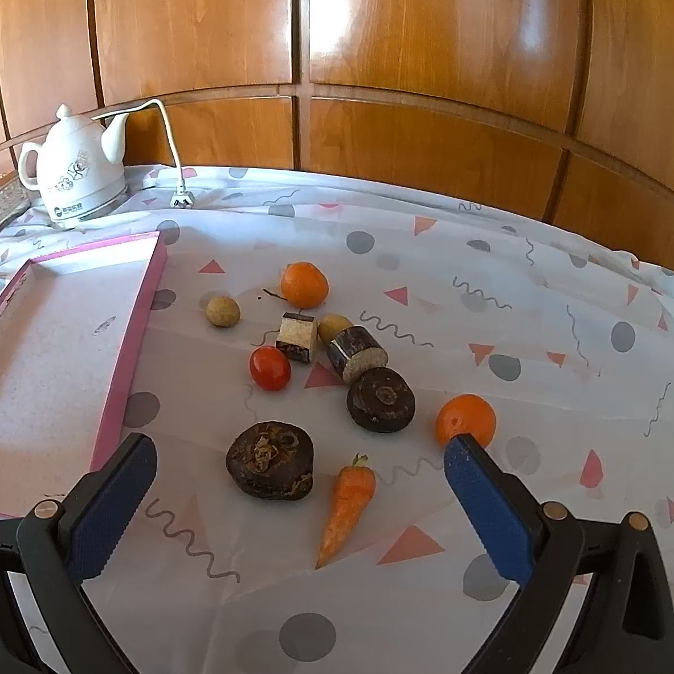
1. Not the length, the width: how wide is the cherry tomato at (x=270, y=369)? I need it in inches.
1.1 inches
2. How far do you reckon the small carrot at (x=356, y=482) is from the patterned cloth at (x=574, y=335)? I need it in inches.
10.7 inches
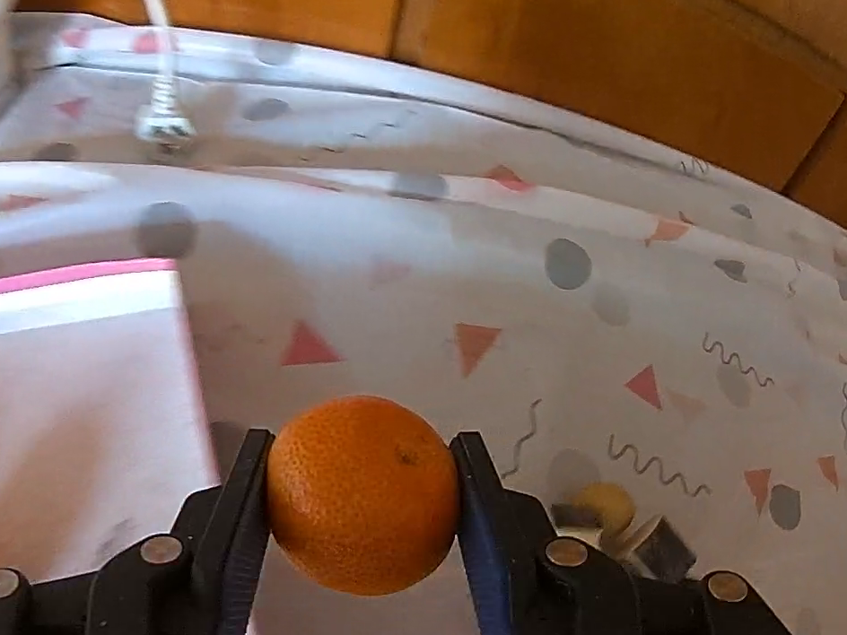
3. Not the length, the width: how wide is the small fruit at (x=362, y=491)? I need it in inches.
1.4 inches
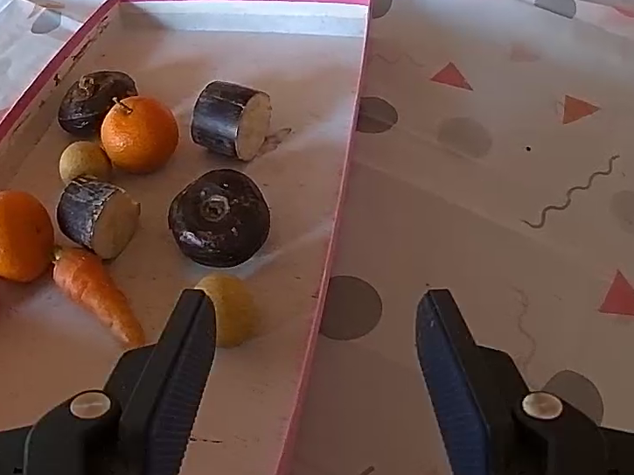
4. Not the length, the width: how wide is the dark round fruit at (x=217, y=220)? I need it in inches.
1.6 inches
